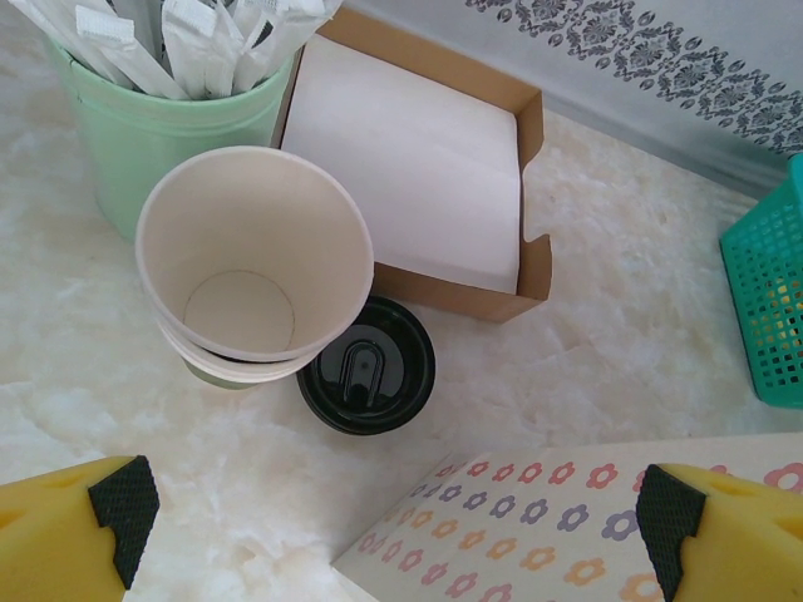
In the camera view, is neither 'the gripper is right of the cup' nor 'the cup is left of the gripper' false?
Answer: yes
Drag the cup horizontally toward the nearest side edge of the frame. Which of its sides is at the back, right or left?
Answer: right
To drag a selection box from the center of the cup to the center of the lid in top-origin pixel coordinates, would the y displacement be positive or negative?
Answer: positive
